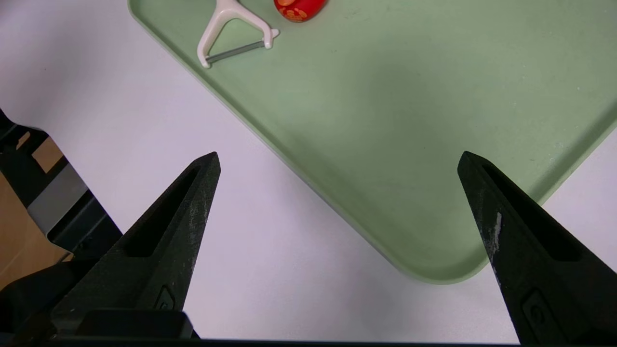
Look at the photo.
The point at (529, 206) sits 8.4cm from the camera.
The point at (543, 264) lies at roughly 6.9cm from the camera.
The distance between the lens and the point at (449, 96) is 22.0cm.
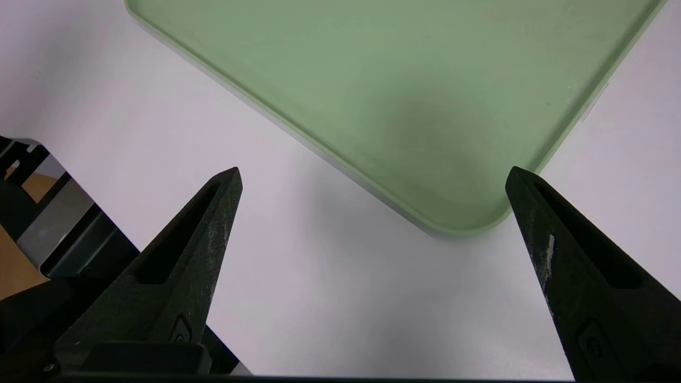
The point at (154, 66) sits 30.6cm from the camera.
The point at (0, 101) lies at roughly 34.2cm from the camera.
The distance between the lens and the point at (431, 28) is 24.9cm.
